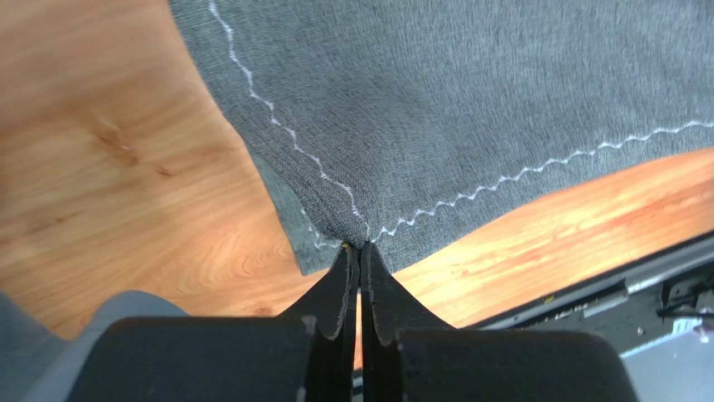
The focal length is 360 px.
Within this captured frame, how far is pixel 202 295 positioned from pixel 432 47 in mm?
252

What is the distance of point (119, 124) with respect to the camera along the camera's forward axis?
0.22 m

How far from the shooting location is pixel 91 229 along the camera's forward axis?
0.24 metres

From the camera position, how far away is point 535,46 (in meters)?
0.25

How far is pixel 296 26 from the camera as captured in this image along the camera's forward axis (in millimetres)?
211

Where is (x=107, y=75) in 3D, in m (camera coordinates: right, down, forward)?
(-0.146, -0.074, 0.205)

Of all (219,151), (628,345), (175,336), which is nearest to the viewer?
(175,336)

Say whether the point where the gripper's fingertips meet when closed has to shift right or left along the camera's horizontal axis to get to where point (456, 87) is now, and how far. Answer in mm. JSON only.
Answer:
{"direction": "right", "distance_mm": 64}

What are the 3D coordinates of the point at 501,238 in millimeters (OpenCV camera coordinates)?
(127, 31, 330)

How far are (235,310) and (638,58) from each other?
0.37 meters

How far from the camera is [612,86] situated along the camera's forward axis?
0.860 feet

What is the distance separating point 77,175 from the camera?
0.745 ft

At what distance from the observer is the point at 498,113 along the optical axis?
9.86 inches

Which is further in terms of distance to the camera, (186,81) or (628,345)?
(628,345)

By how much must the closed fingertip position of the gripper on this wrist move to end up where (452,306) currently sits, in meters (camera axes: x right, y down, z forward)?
(0.090, 0.082, 0.210)

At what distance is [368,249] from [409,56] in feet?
0.49

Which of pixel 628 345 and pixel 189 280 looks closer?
pixel 189 280

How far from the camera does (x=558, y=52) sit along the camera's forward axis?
254mm

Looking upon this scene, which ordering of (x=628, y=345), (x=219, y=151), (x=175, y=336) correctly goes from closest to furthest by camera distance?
(x=175, y=336), (x=219, y=151), (x=628, y=345)

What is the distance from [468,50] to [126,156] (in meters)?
0.23

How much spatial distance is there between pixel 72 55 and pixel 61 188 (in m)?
0.09

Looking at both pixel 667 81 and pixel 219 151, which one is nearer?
pixel 219 151

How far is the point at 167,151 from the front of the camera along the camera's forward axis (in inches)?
9.14

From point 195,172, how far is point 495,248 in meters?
0.26

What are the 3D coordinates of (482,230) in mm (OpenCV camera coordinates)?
(107, 23, 321)

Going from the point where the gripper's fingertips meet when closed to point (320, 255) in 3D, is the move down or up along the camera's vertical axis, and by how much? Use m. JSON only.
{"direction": "down", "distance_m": 0.022}

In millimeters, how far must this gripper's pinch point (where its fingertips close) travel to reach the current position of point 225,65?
136
